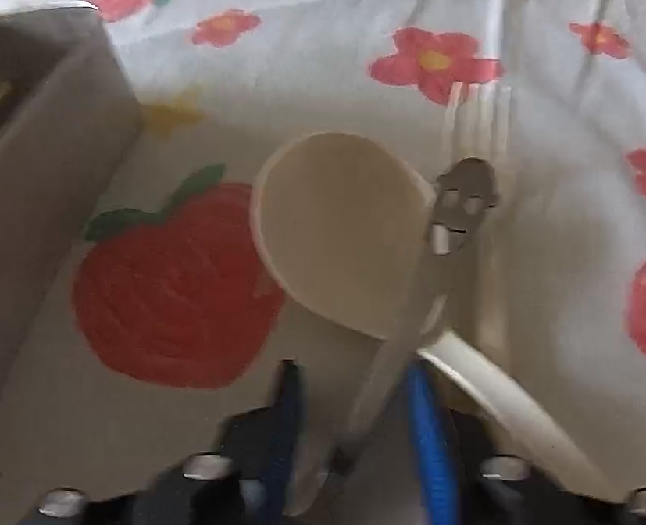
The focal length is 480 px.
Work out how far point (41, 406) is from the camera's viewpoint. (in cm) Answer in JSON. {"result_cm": 13.2}
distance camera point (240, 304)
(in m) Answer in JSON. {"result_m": 0.145}
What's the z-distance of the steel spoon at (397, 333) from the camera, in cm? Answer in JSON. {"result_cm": 12.7}
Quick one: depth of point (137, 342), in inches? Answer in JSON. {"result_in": 5.6}
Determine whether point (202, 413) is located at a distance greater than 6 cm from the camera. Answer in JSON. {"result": true}
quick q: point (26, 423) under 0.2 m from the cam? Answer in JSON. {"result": true}
